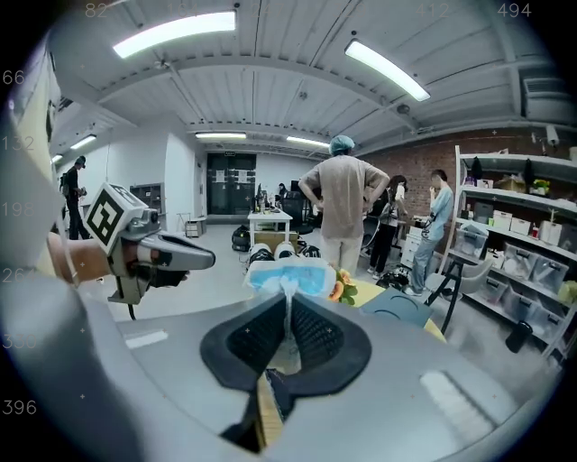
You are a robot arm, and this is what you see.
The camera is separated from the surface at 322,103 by 2.1 meters.
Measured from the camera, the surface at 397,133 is 2.4 meters away.
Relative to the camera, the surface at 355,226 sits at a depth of 1.1 meters.
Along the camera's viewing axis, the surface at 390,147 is 2.7 meters out.
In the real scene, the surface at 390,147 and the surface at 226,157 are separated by 5.5 meters, point to point.
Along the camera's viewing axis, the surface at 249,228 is 2.6 meters out.
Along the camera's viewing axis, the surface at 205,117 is 2.3 meters out.
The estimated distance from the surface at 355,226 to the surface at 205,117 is 3.9 meters.
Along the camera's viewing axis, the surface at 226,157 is 4.7 meters out.
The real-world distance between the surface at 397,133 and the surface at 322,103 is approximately 2.0 meters.
